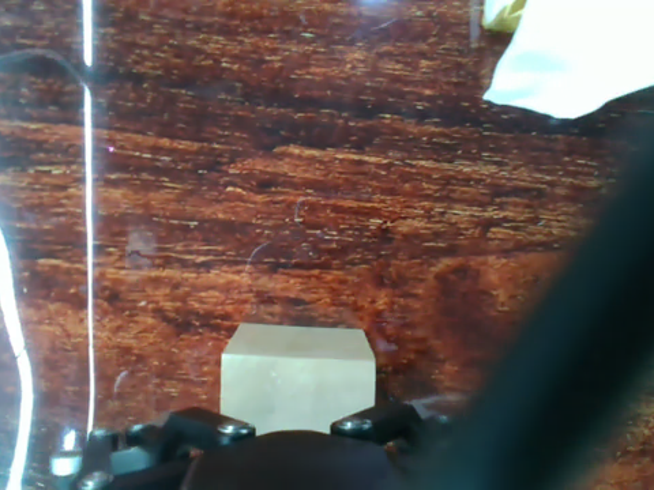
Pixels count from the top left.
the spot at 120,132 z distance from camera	10.8 in
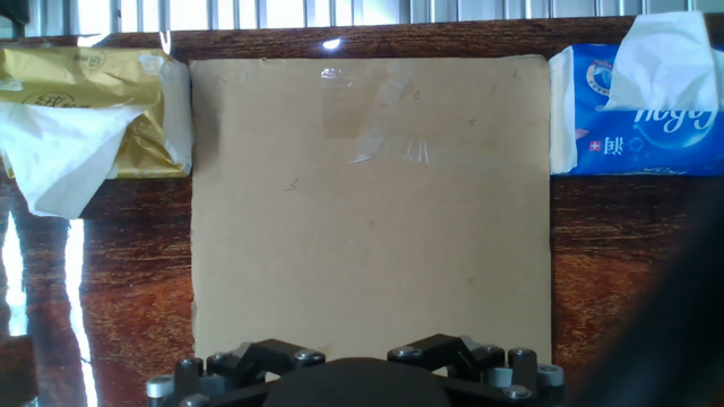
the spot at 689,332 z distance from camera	16.6 in
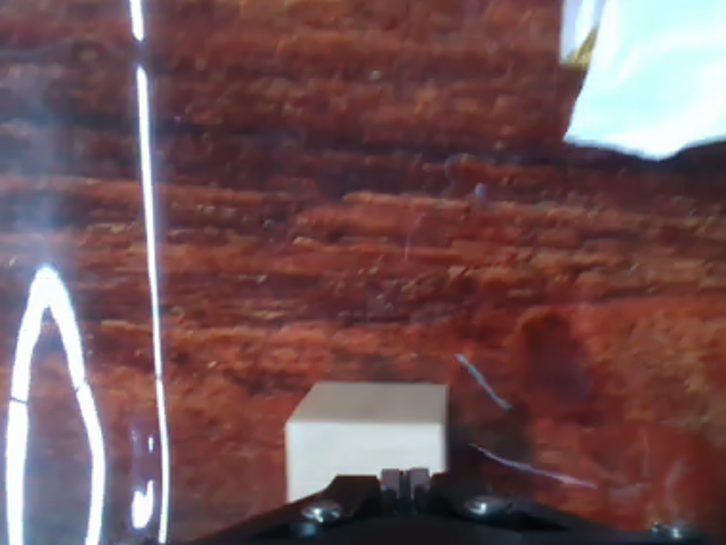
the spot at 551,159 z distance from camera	14.0 in
